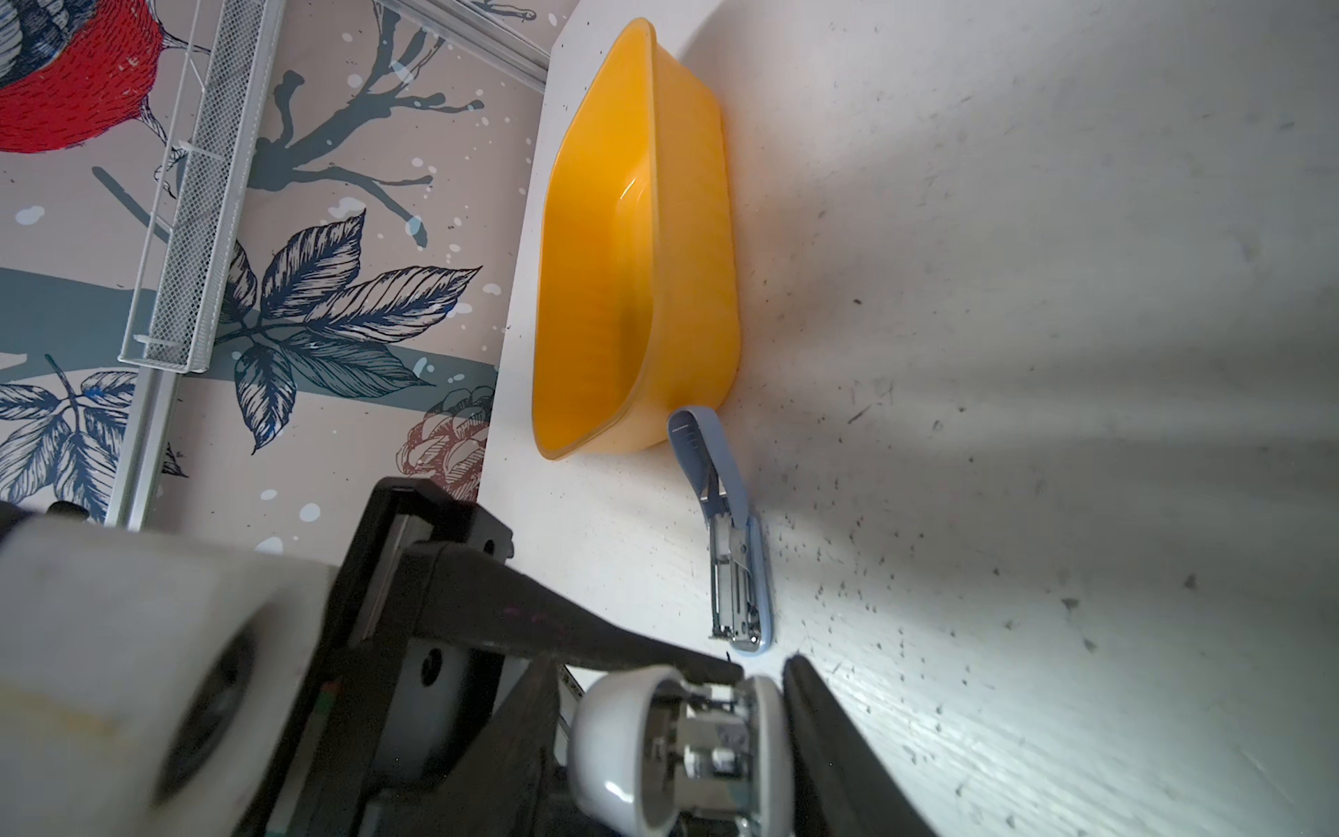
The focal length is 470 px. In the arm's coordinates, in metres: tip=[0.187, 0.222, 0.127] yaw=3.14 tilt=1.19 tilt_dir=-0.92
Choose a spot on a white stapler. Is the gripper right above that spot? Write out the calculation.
White stapler: pixel (675, 753)
Going straight down, the gripper lands at: (662, 679)
Error right in the image ≈ 0.006 m
Error up in the image ≈ -0.011 m
Image right, in the arm's axes = (cos(yaw), sin(yaw)) = (cos(3.14), sin(3.14)) = (-1.000, 0.002)
Image up, in the arm's axes = (-sin(yaw), cos(yaw)) = (-0.002, -1.000)
Move = error right * image right + error up * image up = 0.006 * (-1.000, 0.002) + (-0.011) * (-0.002, -1.000) = (-0.006, 0.011) m
Goal = tip + move = (0.187, 0.222) + (-0.006, 0.011) = (0.181, 0.233) m
Distance to move = sqrt((-0.006)^2 + 0.011^2) = 0.013 m
Lined up (within 0.02 m)? 0.013 < 0.02, so yes
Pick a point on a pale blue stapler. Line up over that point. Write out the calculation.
Pale blue stapler: pixel (734, 558)
Going straight down, the gripper lands at: (662, 679)
Error right in the image ≈ -0.083 m, after correcting for the viewing angle (in raw pixels, the point is right of the landing spot)
Error up in the image ≈ 0.031 m
Image right, in the arm's axes = (cos(yaw), sin(yaw)) = (cos(3.14), sin(3.14)) = (-1.000, 0.002)
Image up, in the arm's axes = (-sin(yaw), cos(yaw)) = (-0.002, -1.000)
Move = error right * image right + error up * image up = -0.083 * (-1.000, 0.002) + 0.031 * (-0.002, -1.000) = (0.083, -0.031) m
Goal = tip + move = (0.187, 0.222) + (0.083, -0.031) = (0.270, 0.191) m
Distance to move = sqrt(0.083^2 + (-0.031)^2) = 0.089 m
Lined up already (within 0.02 m)? 0.089 >= 0.02, so no
